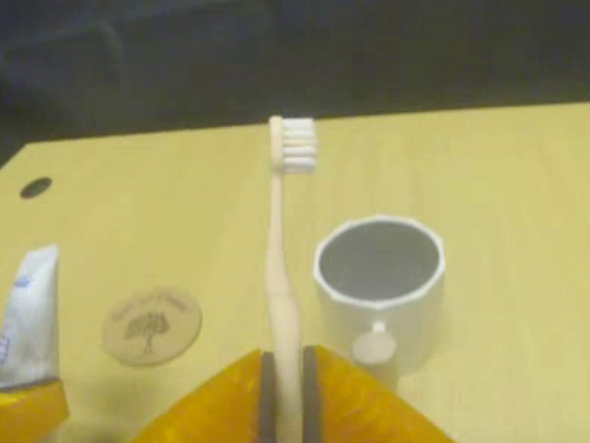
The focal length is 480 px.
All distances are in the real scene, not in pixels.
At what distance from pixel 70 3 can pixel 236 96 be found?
36.8 cm

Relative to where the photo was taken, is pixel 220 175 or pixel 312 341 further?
pixel 220 175

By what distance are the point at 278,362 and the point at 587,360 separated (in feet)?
0.806

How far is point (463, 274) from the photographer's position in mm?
355

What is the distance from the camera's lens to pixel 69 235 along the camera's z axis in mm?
488

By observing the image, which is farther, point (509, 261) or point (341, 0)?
point (341, 0)

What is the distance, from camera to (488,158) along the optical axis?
45.9cm

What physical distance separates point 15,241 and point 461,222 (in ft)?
1.622

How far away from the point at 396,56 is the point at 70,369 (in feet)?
1.954

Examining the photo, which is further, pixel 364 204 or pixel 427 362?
pixel 364 204

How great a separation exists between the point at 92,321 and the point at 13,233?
22.2 cm

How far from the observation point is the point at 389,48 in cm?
61.4

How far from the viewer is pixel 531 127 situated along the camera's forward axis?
48.2 centimetres

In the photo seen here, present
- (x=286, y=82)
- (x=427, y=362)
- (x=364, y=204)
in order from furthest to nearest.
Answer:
1. (x=286, y=82)
2. (x=364, y=204)
3. (x=427, y=362)

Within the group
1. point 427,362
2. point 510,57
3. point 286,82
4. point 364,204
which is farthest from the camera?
point 286,82

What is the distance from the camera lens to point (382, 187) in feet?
1.510

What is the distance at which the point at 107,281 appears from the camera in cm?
42.0

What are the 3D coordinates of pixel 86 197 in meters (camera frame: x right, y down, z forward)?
(-0.260, -0.028, 0.545)

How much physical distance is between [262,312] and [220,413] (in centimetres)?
25.5

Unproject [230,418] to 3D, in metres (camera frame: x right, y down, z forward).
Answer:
(-0.016, 0.058, 0.110)

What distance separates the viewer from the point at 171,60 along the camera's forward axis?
2.314 ft

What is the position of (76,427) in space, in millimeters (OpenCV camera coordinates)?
(-162, 185, 296)

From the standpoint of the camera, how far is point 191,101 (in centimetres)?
75.0
